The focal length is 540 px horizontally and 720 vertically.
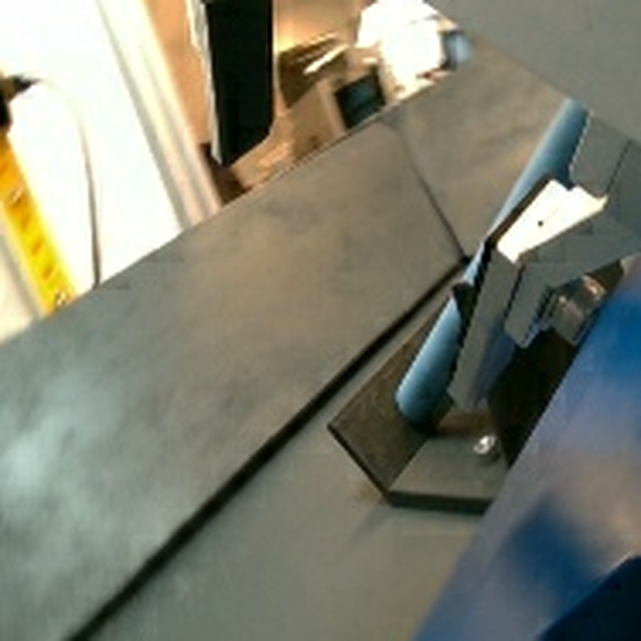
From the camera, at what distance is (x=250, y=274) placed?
0.50 meters

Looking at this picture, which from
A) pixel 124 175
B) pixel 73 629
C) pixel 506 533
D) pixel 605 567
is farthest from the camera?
pixel 124 175

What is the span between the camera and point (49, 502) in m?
0.34

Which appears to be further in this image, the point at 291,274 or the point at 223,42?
the point at 291,274

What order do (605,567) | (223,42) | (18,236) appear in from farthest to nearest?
(18,236) → (223,42) → (605,567)

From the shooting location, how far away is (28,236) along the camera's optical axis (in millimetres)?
489

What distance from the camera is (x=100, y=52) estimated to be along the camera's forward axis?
58.5cm

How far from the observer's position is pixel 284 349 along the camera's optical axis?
0.45m

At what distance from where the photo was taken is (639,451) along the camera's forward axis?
0.12 meters

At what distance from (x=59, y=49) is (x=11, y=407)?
321mm

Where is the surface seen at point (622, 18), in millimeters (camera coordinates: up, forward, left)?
(34, 82, -45)

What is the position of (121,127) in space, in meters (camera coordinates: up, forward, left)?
(0.159, 0.588, 0.220)

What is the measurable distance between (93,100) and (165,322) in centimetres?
24.8

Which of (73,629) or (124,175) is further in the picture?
(124,175)

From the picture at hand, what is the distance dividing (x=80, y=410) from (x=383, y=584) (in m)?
0.27

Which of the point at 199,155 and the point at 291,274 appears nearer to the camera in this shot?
the point at 291,274

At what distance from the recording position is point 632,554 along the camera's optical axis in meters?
0.10

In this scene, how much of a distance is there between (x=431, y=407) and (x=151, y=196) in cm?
42.9

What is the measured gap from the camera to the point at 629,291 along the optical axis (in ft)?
0.60

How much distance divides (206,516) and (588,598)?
0.30 metres

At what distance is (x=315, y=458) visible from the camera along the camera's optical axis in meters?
0.35

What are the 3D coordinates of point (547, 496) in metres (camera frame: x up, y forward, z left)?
(-0.030, 0.121, -0.052)

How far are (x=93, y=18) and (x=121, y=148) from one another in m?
0.11
